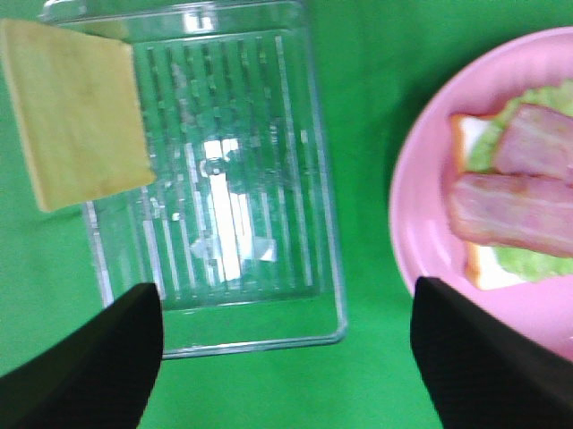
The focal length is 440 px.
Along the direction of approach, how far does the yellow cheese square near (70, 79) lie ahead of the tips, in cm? Approx. 13.3 centimeters.
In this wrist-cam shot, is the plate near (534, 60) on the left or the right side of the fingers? right
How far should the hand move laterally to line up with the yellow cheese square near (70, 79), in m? Best guess: 0.107 meters left.
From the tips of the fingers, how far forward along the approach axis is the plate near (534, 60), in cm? 16.5 centimeters more.
